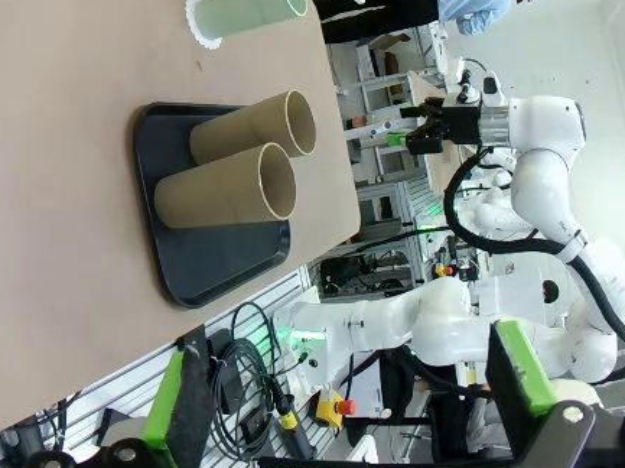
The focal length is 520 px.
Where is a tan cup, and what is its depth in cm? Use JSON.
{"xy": [246, 187], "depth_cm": 54.9}
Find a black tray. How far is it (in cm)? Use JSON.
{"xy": [204, 262], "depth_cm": 68.1}
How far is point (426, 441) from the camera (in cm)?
395.9
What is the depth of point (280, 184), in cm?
61.8
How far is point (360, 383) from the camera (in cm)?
231.5
